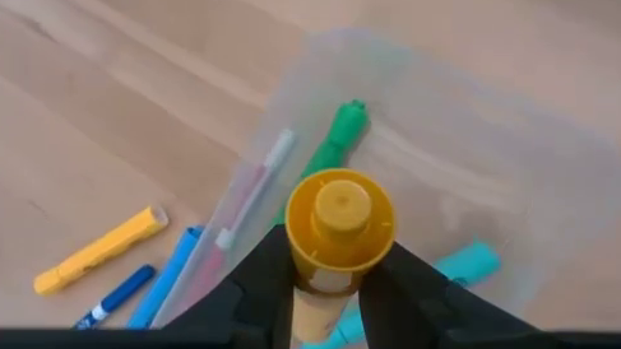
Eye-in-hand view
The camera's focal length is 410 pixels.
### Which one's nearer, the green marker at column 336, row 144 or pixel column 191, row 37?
The green marker at column 336, row 144.

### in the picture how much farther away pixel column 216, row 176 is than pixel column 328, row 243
20.8 centimetres.

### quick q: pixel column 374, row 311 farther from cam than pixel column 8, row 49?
Nope.

